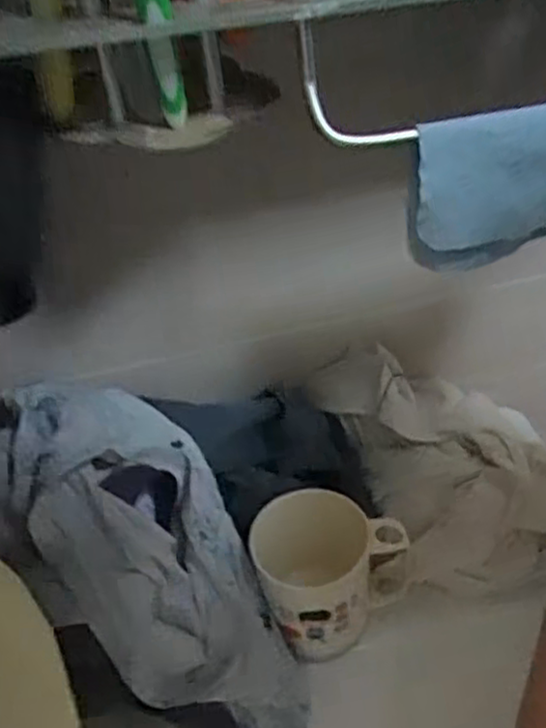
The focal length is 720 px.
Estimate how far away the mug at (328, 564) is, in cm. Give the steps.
Edge pixels: (322, 488), (322, 662)
Physical size ≈ 12.6 cm
Apparent size = 662 − 488 = 174 px
Distance = focal length × physical size ÷ apparent size = 720 × 12.6 ÷ 174 = 52.1 cm
